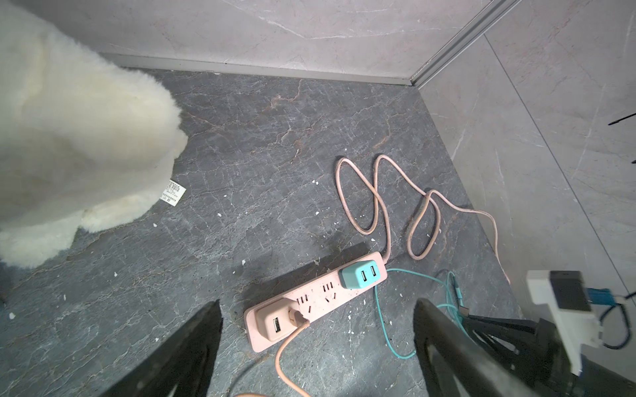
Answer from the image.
How far does the camera sit from the surface at [476, 275]? Give it in m. Answer: 0.526 m
From the camera's viewpoint, is the surface at [283, 219] closer in than the surface at [524, 59]? Answer: yes
What's farther from the viewpoint: the surface at [270, 190] or the surface at [222, 348]? Answer: the surface at [270, 190]
depth of the surface at [219, 286]
Give it in m. Answer: 0.278 m
